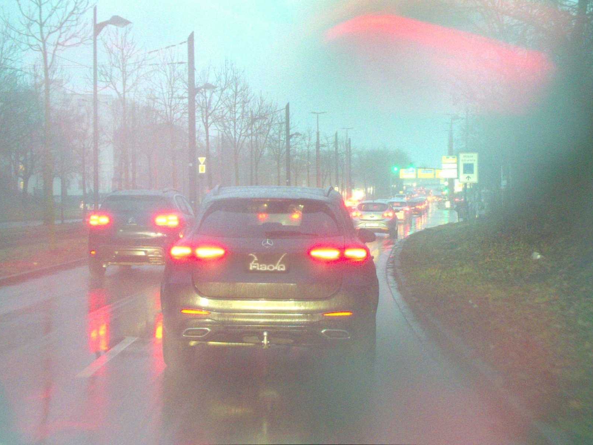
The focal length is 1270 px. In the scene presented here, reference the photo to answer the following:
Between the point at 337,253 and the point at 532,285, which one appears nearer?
the point at 337,253

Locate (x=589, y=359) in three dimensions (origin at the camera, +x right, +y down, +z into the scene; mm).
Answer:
(2412, 1118, 10438)

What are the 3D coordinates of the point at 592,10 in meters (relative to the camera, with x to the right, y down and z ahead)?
(6.57, -4.68, 28.14)

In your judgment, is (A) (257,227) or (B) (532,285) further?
(B) (532,285)

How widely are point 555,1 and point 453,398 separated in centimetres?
1375

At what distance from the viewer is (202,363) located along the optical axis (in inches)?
394

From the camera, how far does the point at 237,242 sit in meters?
10.1

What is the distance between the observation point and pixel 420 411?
9.76m

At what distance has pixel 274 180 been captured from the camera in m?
10.0

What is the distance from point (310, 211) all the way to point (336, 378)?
1.32 metres

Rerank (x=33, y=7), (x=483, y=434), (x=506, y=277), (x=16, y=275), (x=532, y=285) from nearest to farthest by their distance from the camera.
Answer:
1. (x=483, y=434)
2. (x=532, y=285)
3. (x=506, y=277)
4. (x=16, y=275)
5. (x=33, y=7)

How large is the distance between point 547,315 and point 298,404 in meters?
4.87

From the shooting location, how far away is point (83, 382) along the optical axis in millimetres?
9985

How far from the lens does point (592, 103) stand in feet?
94.0

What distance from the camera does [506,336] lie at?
498 inches

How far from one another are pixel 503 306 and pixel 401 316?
5910 millimetres

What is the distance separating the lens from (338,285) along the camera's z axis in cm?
1001

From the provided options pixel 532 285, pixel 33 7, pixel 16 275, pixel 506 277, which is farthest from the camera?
pixel 33 7

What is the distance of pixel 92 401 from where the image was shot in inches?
386

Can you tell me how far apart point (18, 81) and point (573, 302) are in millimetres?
50017

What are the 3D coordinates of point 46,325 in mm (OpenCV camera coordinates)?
(-1911, 777, 9717)

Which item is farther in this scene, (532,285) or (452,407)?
(532,285)

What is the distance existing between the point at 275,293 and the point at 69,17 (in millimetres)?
21589
